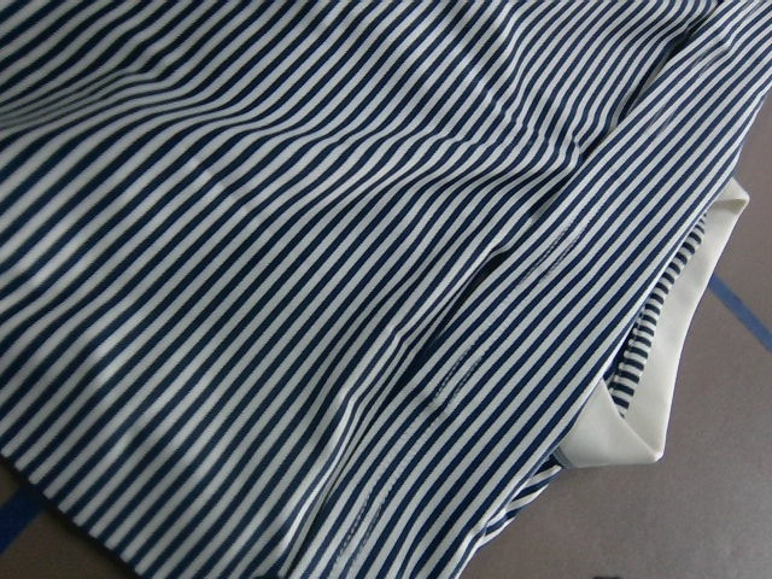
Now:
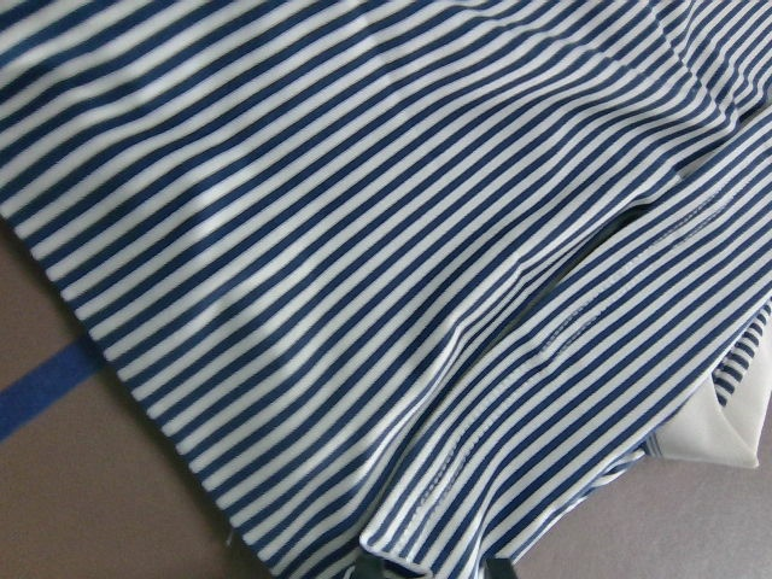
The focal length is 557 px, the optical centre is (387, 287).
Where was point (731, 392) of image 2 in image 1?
[631, 394]
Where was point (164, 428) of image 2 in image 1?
[106, 544]
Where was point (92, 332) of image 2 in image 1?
[31, 478]
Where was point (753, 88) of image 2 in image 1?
[593, 122]
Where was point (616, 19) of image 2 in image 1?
[445, 102]
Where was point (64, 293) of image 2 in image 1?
[4, 452]
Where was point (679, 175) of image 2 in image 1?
[532, 218]
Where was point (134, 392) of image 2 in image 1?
[75, 520]
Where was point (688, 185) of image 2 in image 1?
[539, 225]
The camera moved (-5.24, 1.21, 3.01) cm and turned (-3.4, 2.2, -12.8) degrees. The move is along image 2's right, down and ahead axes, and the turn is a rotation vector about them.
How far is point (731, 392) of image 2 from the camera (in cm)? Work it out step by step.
In image 1: (631, 394)
Lens distortion: small
Without the rotation = (631, 394) rotated by (3.4, -2.2, 12.8) degrees = (578, 406)
Parallax in x = 578 - 731 = -153 px
Pixels from centre = 578 - 387 = 191 px
Depth = (focal length * move right - pixels from centre * move ahead) / parallax = (557 * (-5.24) - 191 * 3.01) / (-153) = (-2918.68 - 574.91) / (-153) = -3493.59 / (-153) = 22.8 cm
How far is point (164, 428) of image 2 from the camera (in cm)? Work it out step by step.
In image 1: (106, 544)
Lens distortion: small
Without the rotation = (106, 544) rotated by (3.4, -2.2, 12.8) degrees = (39, 440)
Parallax in x = 39 - 164 = -125 px
Pixels from centre = 39 - 387 = -348 px
Depth = (focal length * move right - pixels from centre * move ahead) / parallax = (557 * (-5.24) - (-348) * 3.01) / (-125) = (-2918.68 - (-1047.48)) / (-125) = -1871.2 / (-125) = 15.0 cm
